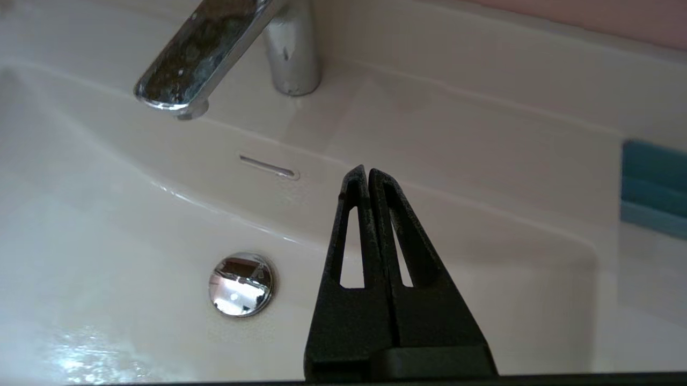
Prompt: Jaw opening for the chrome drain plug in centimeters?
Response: About 6.8 cm

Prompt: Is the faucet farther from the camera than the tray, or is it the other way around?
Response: The tray

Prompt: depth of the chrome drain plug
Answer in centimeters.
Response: About 35.7 cm

